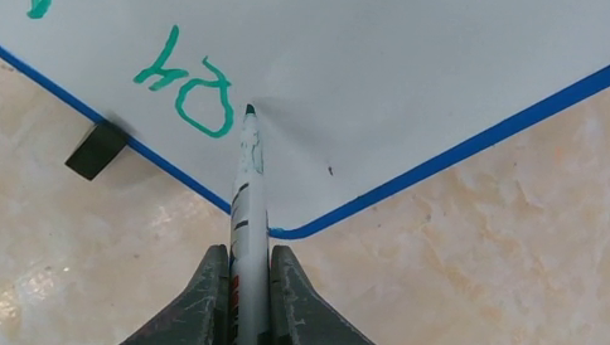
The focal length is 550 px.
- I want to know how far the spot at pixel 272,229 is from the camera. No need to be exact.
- around 10 inches
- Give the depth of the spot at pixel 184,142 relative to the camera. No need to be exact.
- around 8 inches
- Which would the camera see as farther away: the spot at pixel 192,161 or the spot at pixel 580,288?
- the spot at pixel 580,288
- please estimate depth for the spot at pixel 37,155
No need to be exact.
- around 9 inches
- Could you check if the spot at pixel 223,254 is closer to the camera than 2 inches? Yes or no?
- no
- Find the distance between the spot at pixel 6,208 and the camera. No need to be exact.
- around 9 inches
